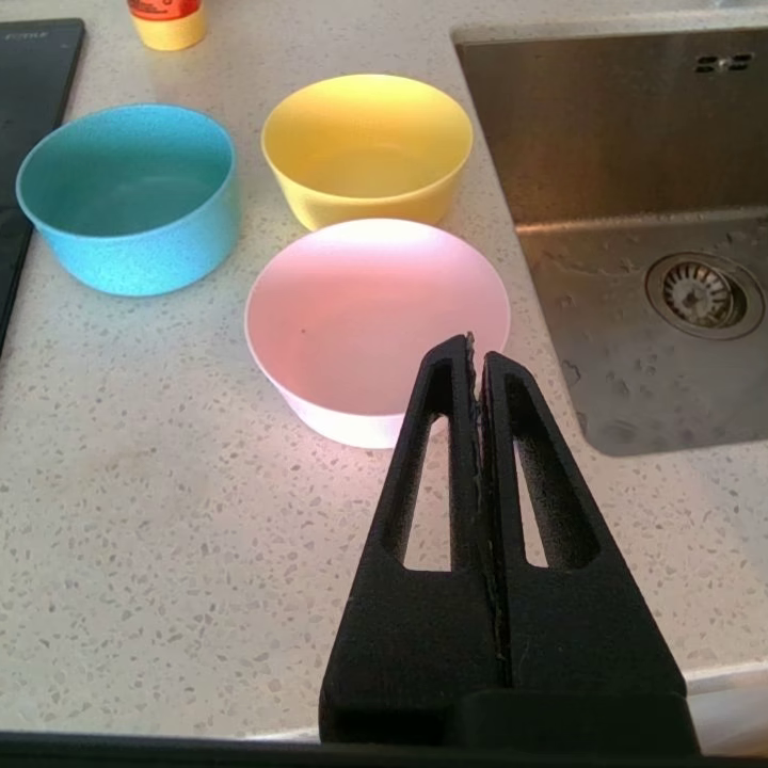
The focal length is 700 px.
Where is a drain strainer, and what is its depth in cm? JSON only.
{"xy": [702, 289], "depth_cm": 72.0}
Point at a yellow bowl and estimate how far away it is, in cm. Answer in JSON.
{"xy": [370, 131], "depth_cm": 45.1}
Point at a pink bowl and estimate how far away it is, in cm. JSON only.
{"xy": [380, 286], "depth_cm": 37.1}
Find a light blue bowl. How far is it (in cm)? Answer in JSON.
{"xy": [128, 190], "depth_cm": 42.1}
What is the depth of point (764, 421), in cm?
62.6
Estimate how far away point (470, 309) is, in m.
0.348
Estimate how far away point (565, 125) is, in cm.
65.5
